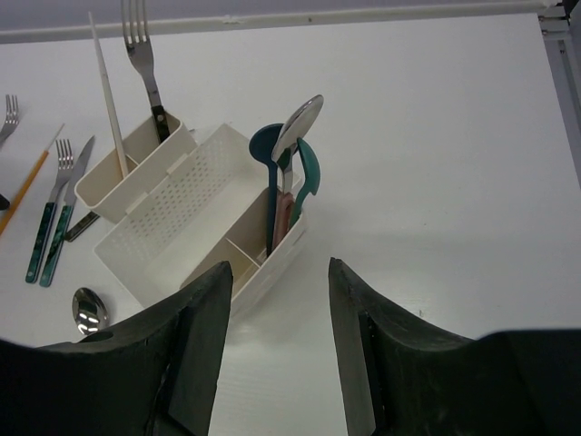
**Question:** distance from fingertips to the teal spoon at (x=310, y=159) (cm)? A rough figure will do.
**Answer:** approx. 12 centimeters

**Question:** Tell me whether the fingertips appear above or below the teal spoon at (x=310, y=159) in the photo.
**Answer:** below

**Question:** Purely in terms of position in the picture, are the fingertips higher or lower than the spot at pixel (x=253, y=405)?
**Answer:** higher

